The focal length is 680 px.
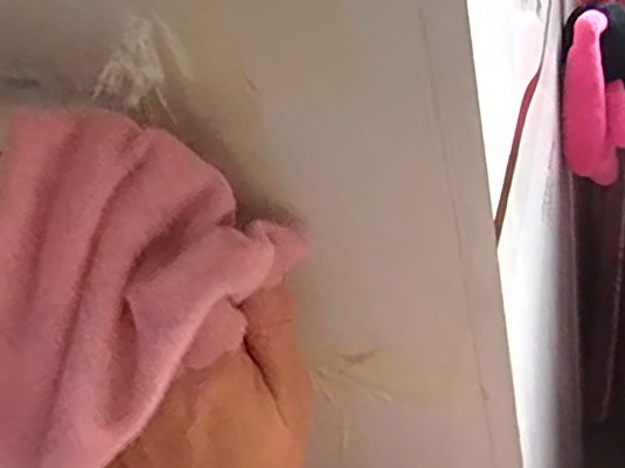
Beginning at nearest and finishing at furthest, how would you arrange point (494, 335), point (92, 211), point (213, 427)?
point (92, 211), point (213, 427), point (494, 335)

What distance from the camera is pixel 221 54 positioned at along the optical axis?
243 millimetres

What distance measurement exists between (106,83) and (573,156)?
0.407 meters

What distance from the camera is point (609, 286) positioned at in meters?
1.024

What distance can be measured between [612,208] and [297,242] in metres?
0.788

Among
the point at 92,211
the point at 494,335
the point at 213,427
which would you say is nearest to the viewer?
the point at 92,211

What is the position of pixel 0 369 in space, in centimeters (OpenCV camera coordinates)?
(-9.1, 4.0, 24.6)

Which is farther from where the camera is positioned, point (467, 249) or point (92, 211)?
point (467, 249)

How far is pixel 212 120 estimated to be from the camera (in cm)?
26.4

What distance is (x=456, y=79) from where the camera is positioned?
8.49 inches

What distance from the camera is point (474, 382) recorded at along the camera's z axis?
0.320m

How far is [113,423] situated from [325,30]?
13.8cm

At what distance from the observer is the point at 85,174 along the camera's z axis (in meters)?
0.236

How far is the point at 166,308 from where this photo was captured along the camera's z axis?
228 mm

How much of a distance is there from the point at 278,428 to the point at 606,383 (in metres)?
1.041

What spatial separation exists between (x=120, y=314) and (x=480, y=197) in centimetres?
12.3

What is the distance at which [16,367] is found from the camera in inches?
9.61

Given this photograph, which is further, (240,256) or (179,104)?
(179,104)

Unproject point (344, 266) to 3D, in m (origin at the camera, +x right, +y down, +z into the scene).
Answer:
(0.015, 0.013, 0.293)

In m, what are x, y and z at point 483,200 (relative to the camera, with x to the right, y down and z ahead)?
(0.062, -0.012, 0.243)

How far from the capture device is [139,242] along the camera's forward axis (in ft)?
0.777

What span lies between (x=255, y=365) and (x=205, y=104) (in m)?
0.098

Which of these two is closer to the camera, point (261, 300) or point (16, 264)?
point (16, 264)
